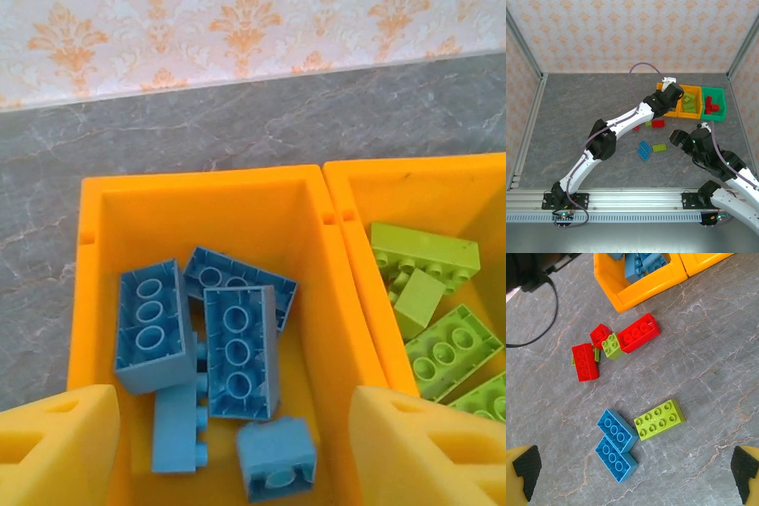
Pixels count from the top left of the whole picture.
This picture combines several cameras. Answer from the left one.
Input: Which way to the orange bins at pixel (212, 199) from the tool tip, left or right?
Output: Left.
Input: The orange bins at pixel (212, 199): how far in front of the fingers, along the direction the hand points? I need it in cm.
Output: 13 cm.
